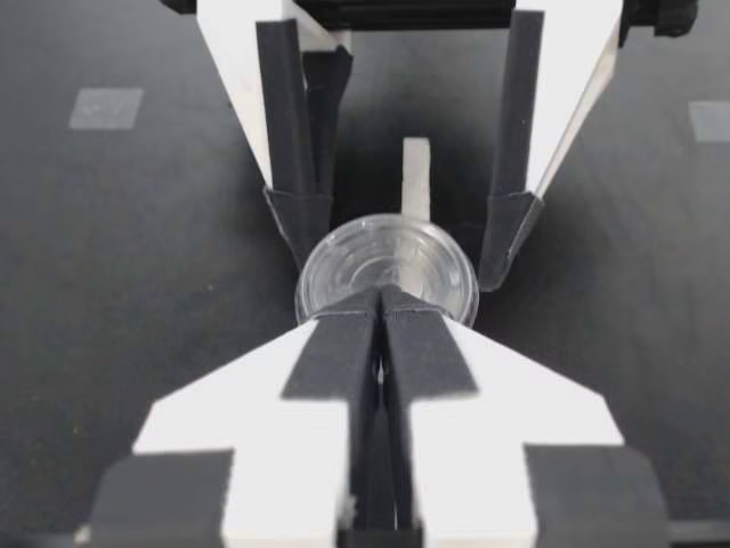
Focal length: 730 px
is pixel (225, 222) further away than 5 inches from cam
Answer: Yes.
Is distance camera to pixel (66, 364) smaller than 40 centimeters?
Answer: Yes.
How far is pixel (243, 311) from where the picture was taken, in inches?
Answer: Around 8.3 inches.
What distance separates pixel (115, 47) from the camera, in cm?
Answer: Around 26.7 centimeters.
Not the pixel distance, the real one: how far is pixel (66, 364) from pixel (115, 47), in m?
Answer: Around 0.126 meters.
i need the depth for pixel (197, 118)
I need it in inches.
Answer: Around 9.8 inches.
